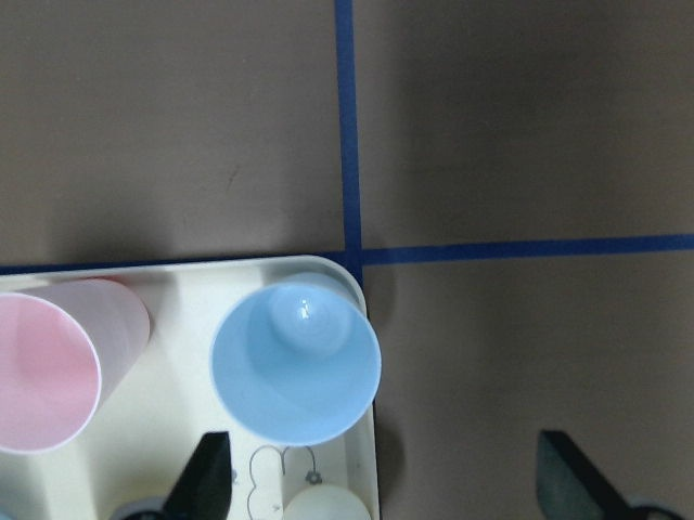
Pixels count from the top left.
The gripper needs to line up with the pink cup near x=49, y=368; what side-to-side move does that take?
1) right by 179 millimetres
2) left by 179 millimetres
2
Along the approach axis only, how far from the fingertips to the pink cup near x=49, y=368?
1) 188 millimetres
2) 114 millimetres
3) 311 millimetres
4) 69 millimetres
2
